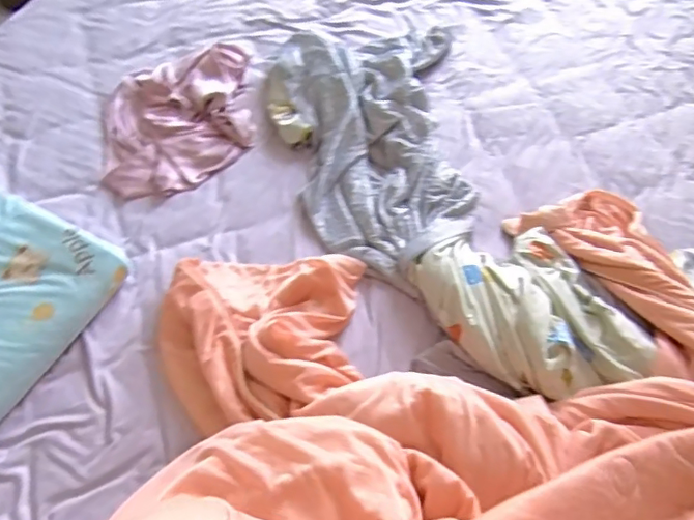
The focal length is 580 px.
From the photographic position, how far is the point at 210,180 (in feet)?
3.534

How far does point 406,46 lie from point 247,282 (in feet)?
2.075

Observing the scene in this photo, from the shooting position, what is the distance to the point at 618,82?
1280 mm

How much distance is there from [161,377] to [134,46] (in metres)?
0.818

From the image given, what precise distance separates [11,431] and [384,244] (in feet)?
2.017

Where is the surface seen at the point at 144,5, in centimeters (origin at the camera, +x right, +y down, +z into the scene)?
(-47.6, -59.8, 137.2)

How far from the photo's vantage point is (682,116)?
1.224 metres

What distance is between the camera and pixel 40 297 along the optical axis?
33.30 inches

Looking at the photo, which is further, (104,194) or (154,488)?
(104,194)

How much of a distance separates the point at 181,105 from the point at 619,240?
0.850 meters

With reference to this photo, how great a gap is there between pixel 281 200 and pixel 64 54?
2.109ft

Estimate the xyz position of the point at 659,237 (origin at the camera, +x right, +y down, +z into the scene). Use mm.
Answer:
(556, -40, 1039)

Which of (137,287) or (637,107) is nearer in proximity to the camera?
(137,287)

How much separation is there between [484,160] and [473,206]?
0.530 ft

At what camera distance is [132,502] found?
66.3 cm

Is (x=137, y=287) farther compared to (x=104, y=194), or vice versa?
(x=104, y=194)

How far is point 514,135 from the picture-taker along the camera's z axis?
1.175 m

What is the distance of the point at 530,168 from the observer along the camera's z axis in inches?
44.74

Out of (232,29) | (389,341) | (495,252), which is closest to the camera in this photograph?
(389,341)

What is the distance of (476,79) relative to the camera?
1.261 metres

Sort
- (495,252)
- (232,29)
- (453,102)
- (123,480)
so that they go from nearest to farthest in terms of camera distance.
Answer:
(123,480) → (495,252) → (453,102) → (232,29)

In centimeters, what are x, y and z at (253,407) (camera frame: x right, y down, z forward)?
(-12.4, 19.6, 77.5)

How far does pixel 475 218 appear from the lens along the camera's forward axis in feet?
3.367
